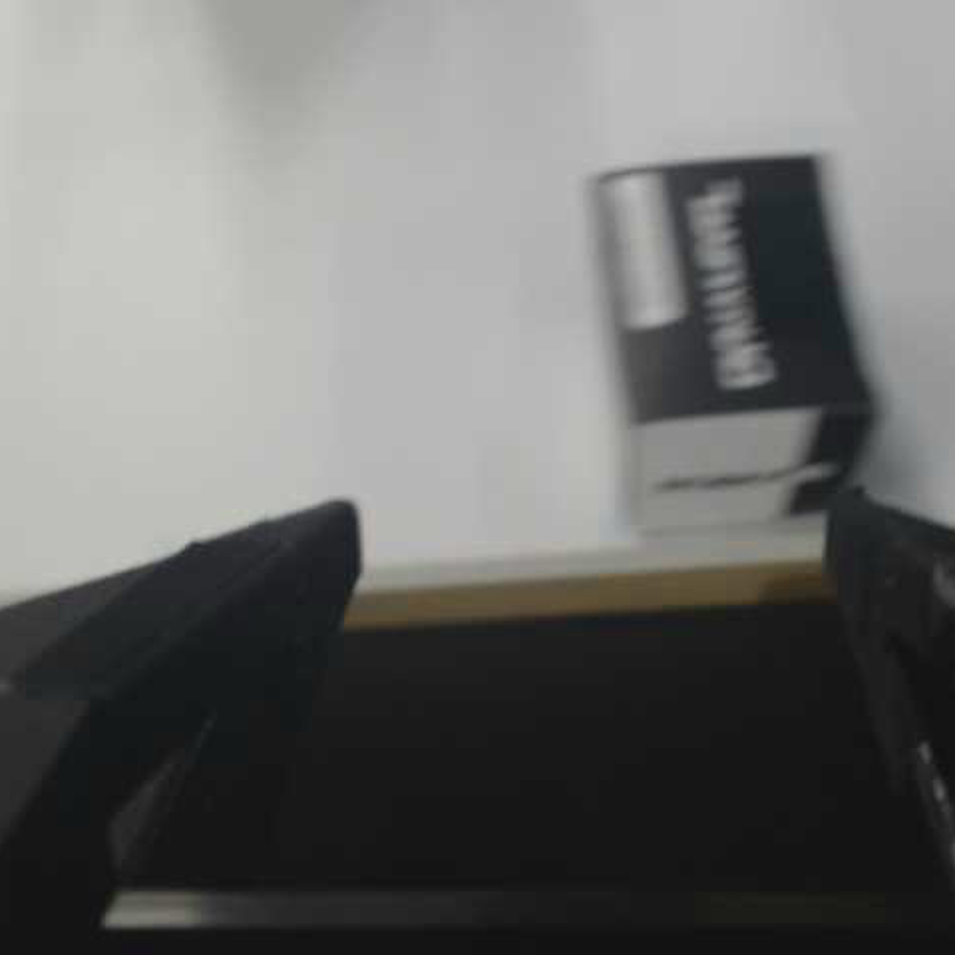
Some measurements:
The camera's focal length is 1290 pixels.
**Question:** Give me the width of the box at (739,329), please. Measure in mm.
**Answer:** 46 mm

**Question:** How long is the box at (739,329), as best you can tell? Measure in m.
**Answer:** 0.079 m

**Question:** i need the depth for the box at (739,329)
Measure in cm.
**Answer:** 24.9 cm

